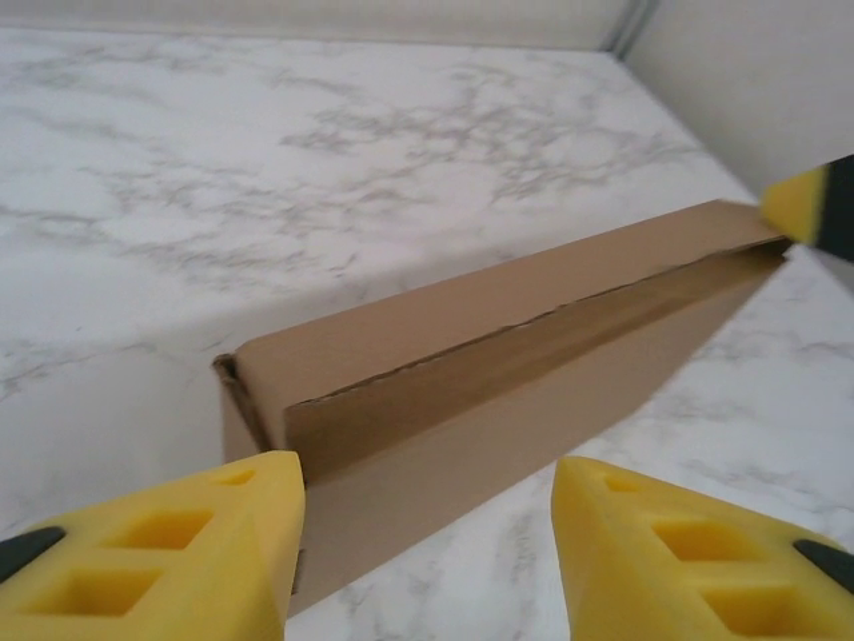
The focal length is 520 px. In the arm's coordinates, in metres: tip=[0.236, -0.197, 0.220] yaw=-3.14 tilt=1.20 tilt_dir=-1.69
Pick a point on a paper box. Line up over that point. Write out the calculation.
Paper box: pixel (534, 321)
Going straight down, the gripper lands at: (305, 629)
Offset right in the image ≈ 0.043 m
Offset up in the image ≈ 0.068 m
Image right, in the arm's axes = (cos(yaw), sin(yaw)) = (cos(-3.14), sin(-3.14)) = (-1.000, -0.002)
Image up, in the arm's axes = (-sin(yaw), cos(yaw)) = (0.002, -1.000)
Move = offset right · image right + offset up · image up = 0.043 · (-1.000, -0.002) + 0.068 · (0.002, -1.000) = (-0.043, -0.068) m
Goal = tip + move = (0.236, -0.197) + (-0.043, -0.068) = (0.193, -0.265) m
Distance to move = √((-0.043)² + (-0.068)²) = 0.080 m
Already lined up (within 0.02 m)? 0.080 ≥ 0.02, so no
